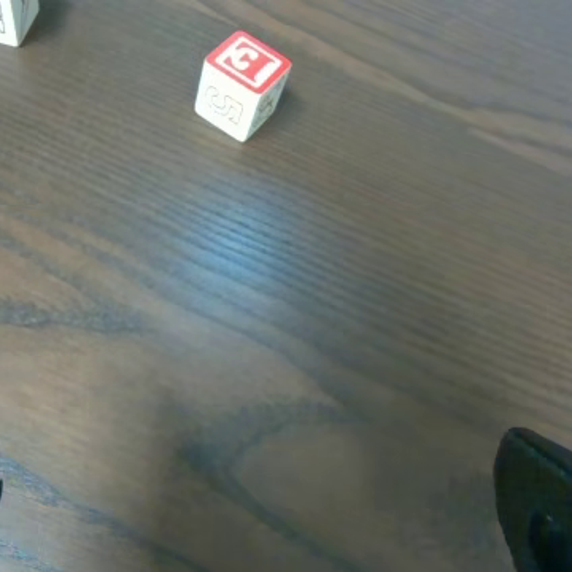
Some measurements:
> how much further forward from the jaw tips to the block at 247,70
167 mm
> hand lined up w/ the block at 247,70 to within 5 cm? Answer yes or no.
no
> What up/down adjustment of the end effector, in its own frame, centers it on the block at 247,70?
up 63 mm
